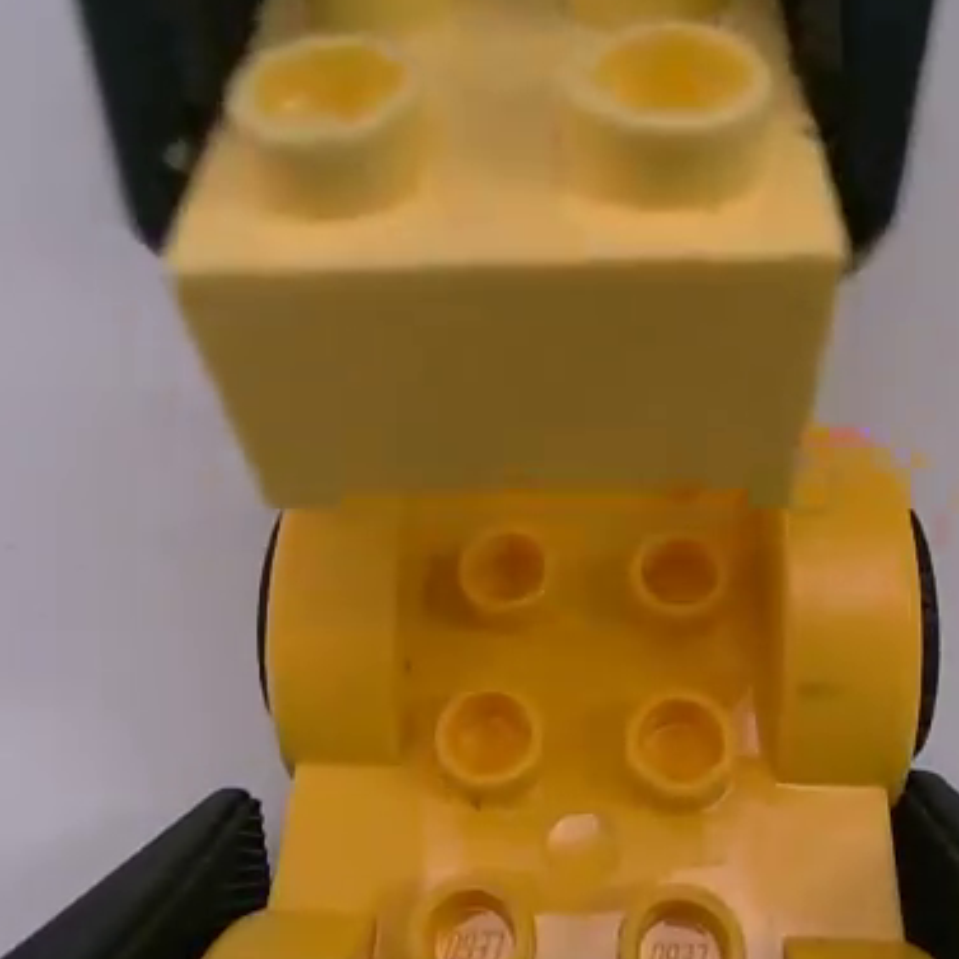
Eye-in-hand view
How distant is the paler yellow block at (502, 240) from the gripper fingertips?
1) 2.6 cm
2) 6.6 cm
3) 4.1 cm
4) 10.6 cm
2)
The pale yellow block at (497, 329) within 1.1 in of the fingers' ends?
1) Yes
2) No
2)
